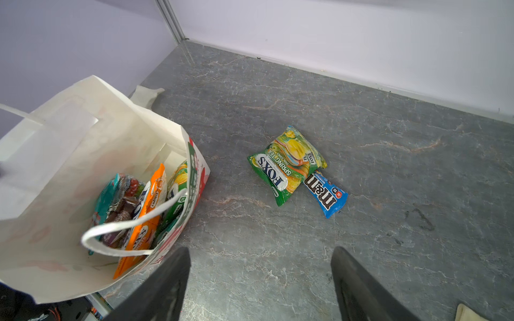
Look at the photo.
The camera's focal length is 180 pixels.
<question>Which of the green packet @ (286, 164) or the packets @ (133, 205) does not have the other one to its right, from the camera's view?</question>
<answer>the green packet</answer>
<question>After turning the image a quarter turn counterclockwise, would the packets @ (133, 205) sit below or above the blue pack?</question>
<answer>below</answer>
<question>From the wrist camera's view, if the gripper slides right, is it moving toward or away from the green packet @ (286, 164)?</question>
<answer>toward</answer>
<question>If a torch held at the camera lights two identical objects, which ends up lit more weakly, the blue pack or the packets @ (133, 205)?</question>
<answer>the blue pack</answer>
